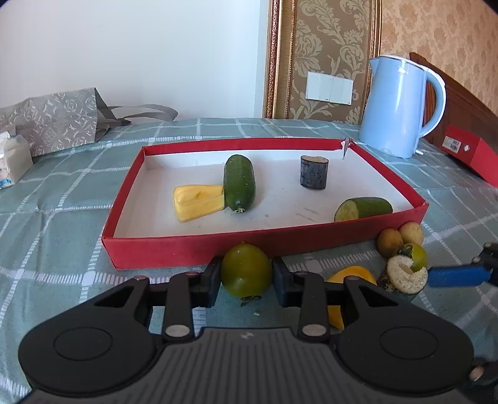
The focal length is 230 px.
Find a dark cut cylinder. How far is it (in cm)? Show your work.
Location: (314, 171)
Edges: (300, 172), (327, 173)
Apparent span = sqrt((327 - 300)^2 + (173 - 172)^2) = 27 px
Actual span: about 3.3 cm
Depth = focal length * actual span / apparent span = 230 * 3.3 / 27 = 28.1 cm
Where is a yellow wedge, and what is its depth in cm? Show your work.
Location: (197, 202)
Edges: (173, 205), (224, 198)
Apparent span = sqrt((224 - 173)^2 + (205 - 198)^2) = 51 px
Actual span: about 4.7 cm
Depth = focal length * actual span / apparent span = 230 * 4.7 / 51 = 21.2 cm
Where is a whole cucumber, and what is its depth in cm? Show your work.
Location: (239, 181)
Edges: (223, 183), (255, 183)
Apparent span = 255 - 223 = 32 px
Actual span: about 3.2 cm
Depth = focal length * actual span / apparent span = 230 * 3.2 / 32 = 23.0 cm
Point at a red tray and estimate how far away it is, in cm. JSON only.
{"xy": [193, 251], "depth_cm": 15.3}
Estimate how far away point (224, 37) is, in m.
0.579
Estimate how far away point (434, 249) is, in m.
0.195
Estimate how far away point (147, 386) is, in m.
0.038
